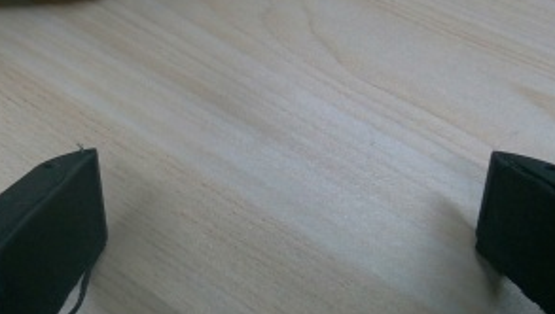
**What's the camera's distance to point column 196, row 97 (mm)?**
115 mm

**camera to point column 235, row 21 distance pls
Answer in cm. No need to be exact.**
13 cm

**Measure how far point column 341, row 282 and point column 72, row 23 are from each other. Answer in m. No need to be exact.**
0.11 m

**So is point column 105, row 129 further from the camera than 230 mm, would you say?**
nope

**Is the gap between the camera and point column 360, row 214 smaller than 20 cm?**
yep

